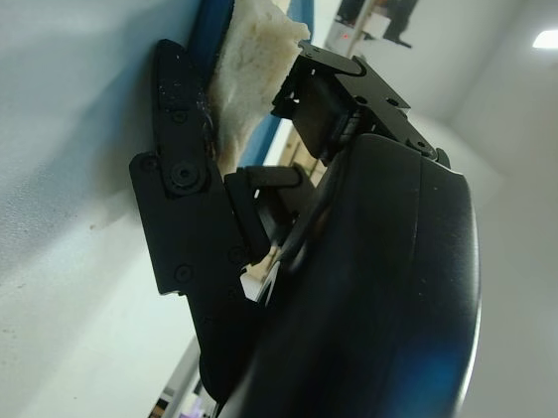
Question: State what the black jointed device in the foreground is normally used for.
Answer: Gripping and holding objects

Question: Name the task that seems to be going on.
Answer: Gripping a piece of bread-like food

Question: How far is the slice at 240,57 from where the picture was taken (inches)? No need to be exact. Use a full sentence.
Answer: In camera coordinates, the slice at 240,57 has a depth of 4 inches.

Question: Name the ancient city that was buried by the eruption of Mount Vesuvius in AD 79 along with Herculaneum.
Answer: Pompeii

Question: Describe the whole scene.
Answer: A black robotic gripper fills much of the view, with a pale, rough-edged piece of something that looks like bread by its fingers. A blue edge runs behind that piece, next to a pale, smooth surface on the left. The background is a blurry indoor space with white walls and a bright light at the upper right.

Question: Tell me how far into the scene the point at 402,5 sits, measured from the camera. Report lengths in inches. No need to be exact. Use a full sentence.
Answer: Along the camera's viewing axis, the point at 402,5 is 133 inches out.

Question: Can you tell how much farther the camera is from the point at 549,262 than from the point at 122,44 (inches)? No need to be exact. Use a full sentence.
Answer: The depth of the point at 549,262 exceeds that of the point at 122,44 by 101 inches.

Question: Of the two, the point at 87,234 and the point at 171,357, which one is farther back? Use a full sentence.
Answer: Measured from the camera, the farther of the point at 87,234 and the point at 171,357 is the point at 171,357.

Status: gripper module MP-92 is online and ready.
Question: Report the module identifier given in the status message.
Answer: The module identifier is MP-92.

